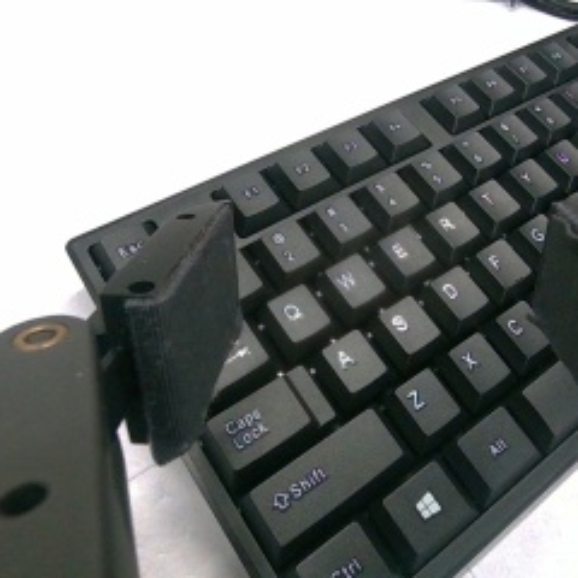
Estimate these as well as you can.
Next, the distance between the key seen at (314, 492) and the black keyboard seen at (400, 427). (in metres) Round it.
0.03 metres
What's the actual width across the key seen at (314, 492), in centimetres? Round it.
2 centimetres
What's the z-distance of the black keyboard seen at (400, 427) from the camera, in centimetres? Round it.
13 centimetres
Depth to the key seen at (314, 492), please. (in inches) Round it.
5 inches
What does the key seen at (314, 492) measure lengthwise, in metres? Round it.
0.04 metres
